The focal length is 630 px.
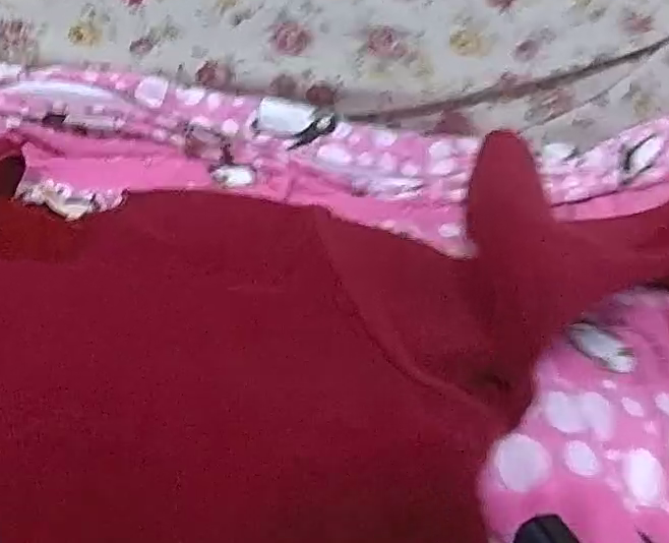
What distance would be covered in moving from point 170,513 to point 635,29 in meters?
0.446

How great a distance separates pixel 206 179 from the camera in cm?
36.8

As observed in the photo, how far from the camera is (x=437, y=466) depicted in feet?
0.608

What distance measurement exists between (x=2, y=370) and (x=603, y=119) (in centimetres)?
40.0

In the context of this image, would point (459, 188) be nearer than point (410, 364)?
No

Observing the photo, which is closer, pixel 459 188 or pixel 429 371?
pixel 429 371

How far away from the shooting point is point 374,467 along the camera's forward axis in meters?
0.185

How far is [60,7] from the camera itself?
0.387m

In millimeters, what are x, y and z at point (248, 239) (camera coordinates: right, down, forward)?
(-42, -16, 306)

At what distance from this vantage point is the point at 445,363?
22.9cm

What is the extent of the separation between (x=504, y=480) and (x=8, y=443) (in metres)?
0.164

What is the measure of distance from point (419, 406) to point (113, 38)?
0.325 metres

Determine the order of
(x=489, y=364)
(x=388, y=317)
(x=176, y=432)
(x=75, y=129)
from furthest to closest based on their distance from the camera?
1. (x=75, y=129)
2. (x=388, y=317)
3. (x=489, y=364)
4. (x=176, y=432)

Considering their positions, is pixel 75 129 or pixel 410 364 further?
pixel 75 129

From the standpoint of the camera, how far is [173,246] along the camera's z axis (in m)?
0.290

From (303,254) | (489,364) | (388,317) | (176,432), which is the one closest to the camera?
(176,432)

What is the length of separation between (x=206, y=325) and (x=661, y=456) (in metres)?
0.187

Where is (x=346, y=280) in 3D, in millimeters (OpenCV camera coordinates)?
(5, 4, 277)

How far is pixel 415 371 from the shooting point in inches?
8.92

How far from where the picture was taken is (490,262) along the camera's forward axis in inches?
9.70

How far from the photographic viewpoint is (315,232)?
0.317m

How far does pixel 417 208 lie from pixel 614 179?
0.135m

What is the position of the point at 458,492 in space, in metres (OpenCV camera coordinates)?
(0.038, 0.065, 0.177)
